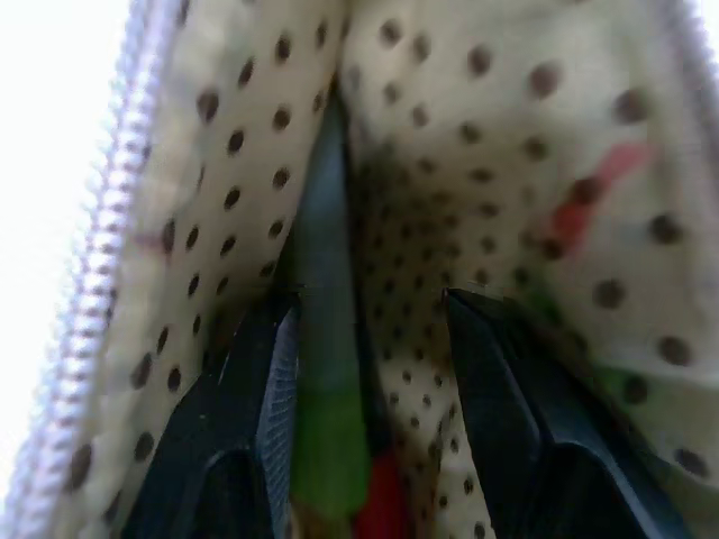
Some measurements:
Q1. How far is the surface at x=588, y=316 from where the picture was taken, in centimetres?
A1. I'd estimate 6.7 centimetres.

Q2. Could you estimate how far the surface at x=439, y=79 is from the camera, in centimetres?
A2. That's 7.6 centimetres.

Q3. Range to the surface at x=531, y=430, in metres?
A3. 0.062 metres or so.

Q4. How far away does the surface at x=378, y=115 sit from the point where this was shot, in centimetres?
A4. The depth is 9.4 centimetres.

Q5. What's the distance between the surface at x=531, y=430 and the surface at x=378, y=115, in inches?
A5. Approximately 2.6 inches.

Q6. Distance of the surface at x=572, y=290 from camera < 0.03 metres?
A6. nope

